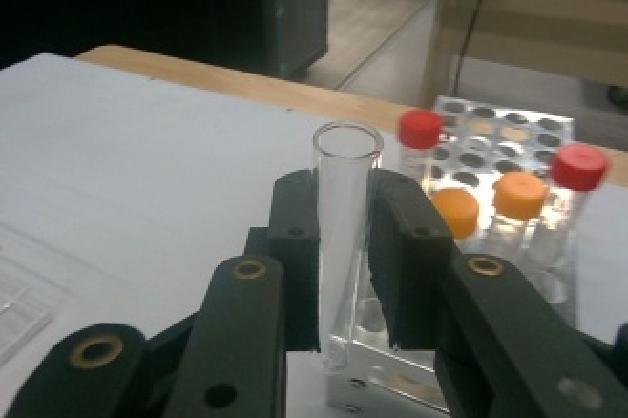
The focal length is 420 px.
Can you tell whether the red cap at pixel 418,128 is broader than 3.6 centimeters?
No.
